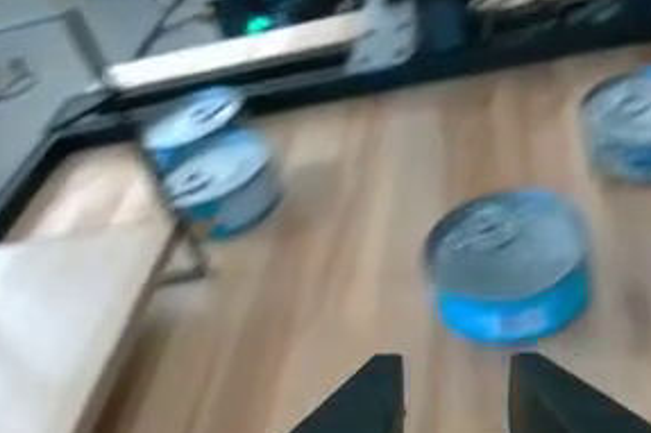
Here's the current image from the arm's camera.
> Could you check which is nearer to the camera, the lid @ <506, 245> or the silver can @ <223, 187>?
the lid
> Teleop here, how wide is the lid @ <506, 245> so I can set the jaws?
8 cm
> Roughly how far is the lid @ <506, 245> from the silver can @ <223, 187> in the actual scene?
21 cm
